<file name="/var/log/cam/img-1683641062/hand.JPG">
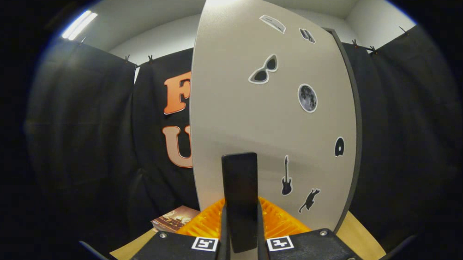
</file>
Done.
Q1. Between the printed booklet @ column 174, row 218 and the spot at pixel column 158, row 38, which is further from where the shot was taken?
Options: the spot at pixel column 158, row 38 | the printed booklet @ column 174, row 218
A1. the spot at pixel column 158, row 38

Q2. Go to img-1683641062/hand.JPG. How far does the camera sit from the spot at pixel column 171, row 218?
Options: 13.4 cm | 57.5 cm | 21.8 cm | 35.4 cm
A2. 57.5 cm

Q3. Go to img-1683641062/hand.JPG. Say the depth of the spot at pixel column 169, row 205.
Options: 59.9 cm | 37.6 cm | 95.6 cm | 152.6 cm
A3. 95.6 cm

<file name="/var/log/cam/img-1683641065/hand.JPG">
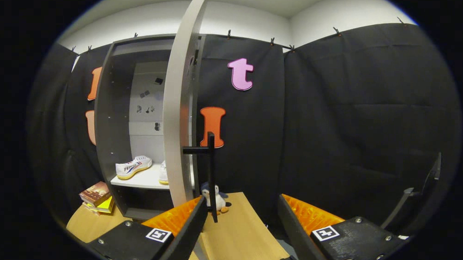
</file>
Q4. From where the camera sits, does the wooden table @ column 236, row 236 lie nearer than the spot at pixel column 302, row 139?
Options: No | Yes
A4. Yes

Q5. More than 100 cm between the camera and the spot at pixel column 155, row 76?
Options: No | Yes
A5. No

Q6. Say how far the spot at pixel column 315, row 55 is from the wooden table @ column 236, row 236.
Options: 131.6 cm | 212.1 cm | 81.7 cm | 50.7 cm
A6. 131.6 cm

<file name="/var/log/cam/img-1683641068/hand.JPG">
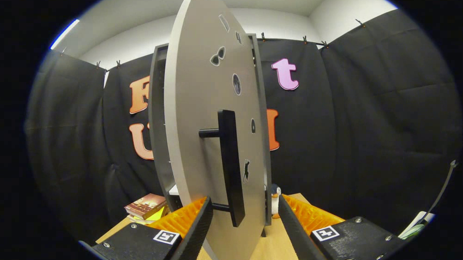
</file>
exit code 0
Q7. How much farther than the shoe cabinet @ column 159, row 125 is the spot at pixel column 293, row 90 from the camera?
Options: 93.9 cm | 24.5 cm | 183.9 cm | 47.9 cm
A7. 47.9 cm

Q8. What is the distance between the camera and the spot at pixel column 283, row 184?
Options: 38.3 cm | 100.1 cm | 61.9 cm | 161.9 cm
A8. 100.1 cm

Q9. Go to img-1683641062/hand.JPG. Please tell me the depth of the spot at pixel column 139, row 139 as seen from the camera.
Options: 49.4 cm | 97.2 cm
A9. 97.2 cm

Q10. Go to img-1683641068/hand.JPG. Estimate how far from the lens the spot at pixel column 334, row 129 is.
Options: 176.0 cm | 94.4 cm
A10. 94.4 cm

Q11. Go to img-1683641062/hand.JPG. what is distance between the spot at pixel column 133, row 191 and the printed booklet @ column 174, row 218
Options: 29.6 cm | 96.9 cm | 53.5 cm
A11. 53.5 cm

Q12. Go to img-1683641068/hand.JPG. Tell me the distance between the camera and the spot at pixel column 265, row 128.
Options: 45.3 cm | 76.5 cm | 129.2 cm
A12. 45.3 cm

